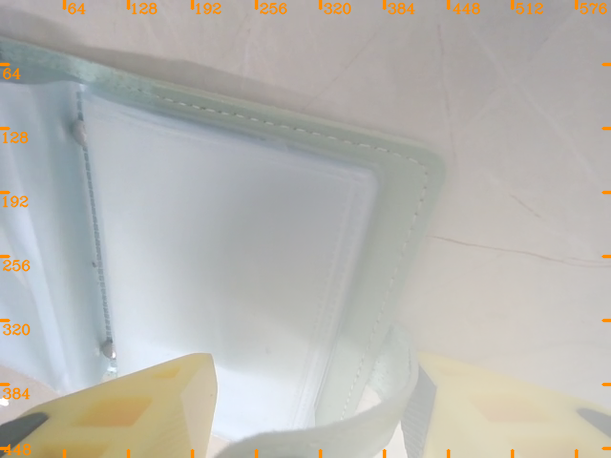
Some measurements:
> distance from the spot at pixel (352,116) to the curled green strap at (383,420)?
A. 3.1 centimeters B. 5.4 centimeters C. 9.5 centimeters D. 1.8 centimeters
B
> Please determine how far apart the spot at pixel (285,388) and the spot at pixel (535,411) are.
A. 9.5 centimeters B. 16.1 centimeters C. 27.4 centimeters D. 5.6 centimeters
D
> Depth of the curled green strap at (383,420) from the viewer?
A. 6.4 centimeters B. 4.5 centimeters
A
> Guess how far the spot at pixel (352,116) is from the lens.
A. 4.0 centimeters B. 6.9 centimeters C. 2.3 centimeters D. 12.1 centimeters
B
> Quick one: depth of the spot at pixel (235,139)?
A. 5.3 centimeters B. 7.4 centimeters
B
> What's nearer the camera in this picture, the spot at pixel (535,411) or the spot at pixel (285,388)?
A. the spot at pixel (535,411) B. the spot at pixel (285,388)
A
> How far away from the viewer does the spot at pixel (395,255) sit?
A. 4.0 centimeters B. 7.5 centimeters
B
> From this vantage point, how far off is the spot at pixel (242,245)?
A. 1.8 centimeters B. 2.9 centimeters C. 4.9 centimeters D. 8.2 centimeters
D
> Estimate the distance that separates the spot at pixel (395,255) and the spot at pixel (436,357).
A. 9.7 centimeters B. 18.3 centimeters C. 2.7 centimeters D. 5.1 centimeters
C
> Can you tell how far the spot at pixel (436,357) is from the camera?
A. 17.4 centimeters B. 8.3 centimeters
B
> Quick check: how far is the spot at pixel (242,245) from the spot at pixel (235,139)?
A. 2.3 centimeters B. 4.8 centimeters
A
